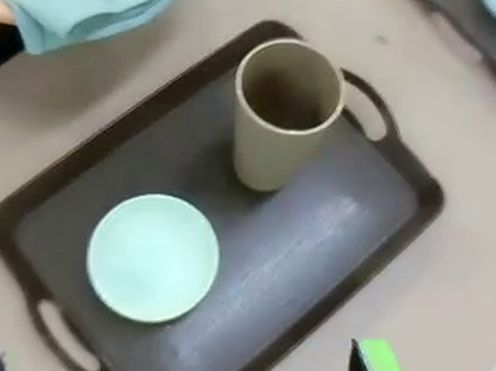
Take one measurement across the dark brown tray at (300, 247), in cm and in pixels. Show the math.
Physical size: about 28.4 cm
Edge pixels: (125, 114), (306, 334)
Size in pixels = sqrt((306 - 125)^2 + (334 - 114)^2) = 285 px
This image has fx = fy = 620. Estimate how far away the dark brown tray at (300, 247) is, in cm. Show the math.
Depth = focal length * physical size / size in pixels = 620 * 28.4 / 285 = 61.8 cm
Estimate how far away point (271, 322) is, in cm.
58.3
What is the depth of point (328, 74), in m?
0.508
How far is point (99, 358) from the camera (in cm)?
55.8
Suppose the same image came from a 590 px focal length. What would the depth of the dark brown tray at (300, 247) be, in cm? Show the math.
Depth = focal length * physical size / size in pixels = 590 * 28.4 / 285 = 58.8 cm
